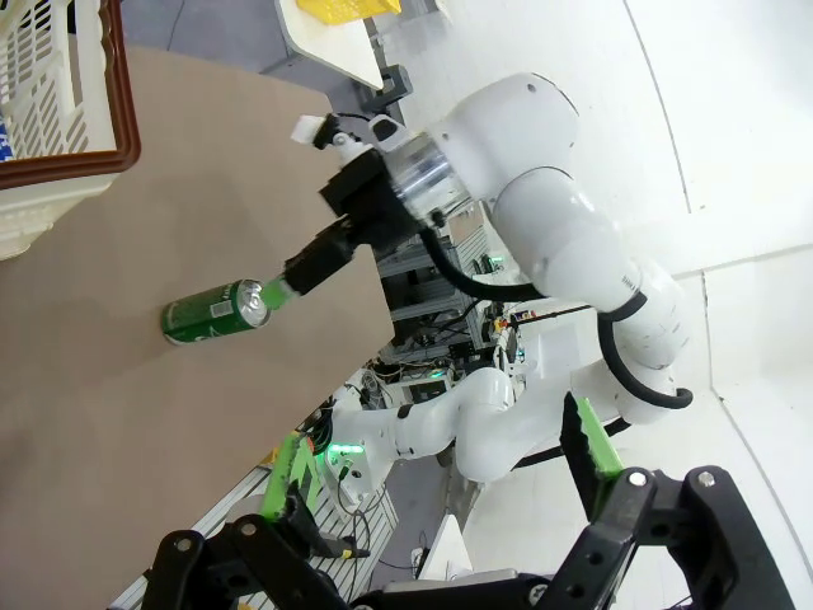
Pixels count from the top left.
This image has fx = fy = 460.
[request] I'm about to grab the can. How wide is it? Measure in inches. No need to be exact.
[reply] 2 in.
[request] Can you tell how far the can is from the camera?
A: 18 in B: 26 in C: 39 in D: 12 in
[reply] A
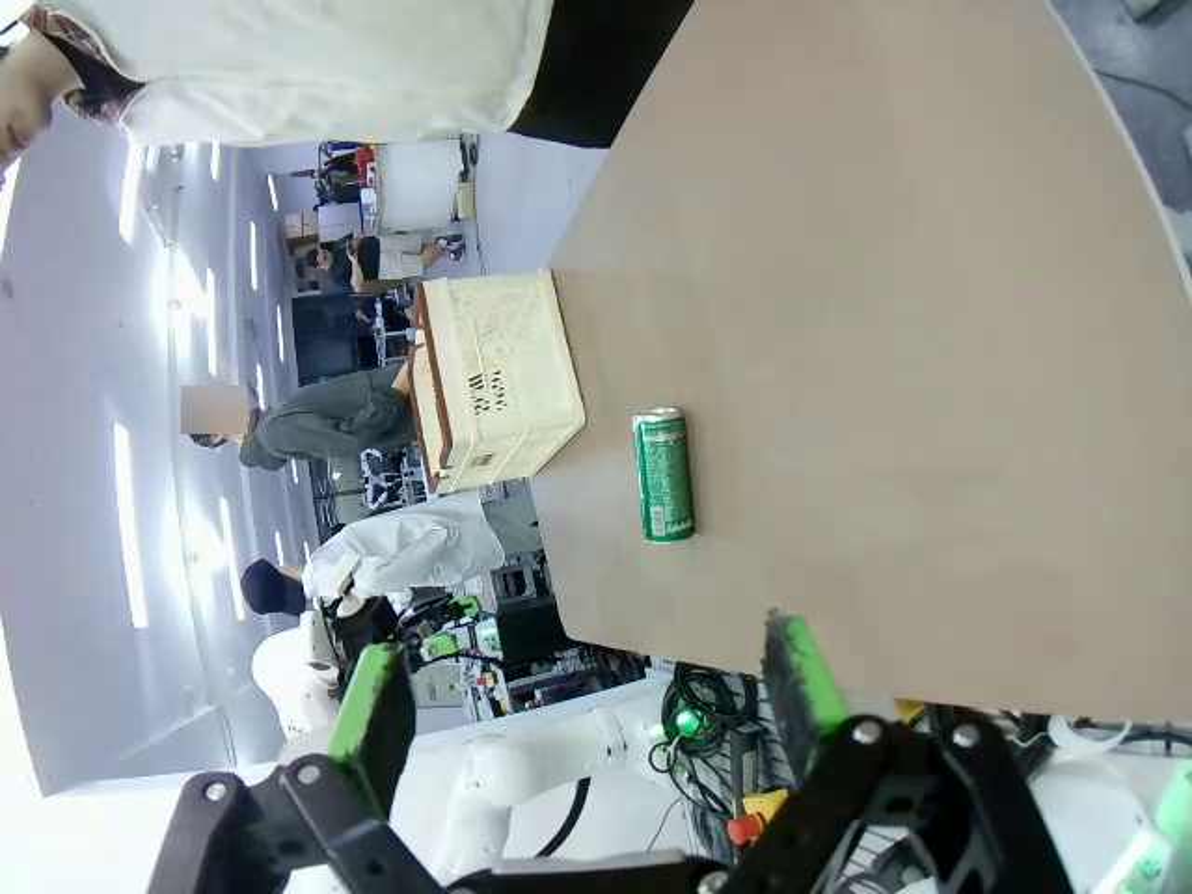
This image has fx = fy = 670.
[request] Can you tell how far the can is from the camera?
A: 27 in B: 17 in
[reply] A
